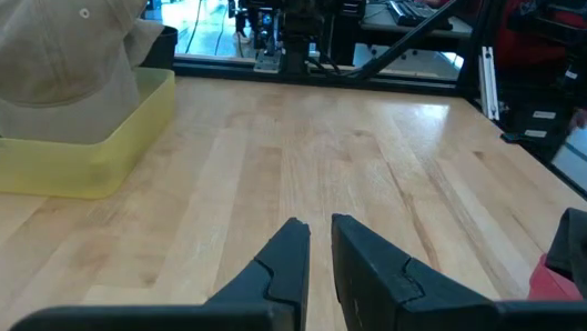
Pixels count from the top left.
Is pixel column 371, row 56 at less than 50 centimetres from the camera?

No.

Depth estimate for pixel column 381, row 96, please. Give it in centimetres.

About 73.0 centimetres.

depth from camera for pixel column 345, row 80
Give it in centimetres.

About 75.1 centimetres.

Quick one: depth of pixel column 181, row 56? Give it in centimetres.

About 80.2 centimetres.

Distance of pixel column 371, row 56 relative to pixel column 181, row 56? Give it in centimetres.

About 63.8 centimetres.

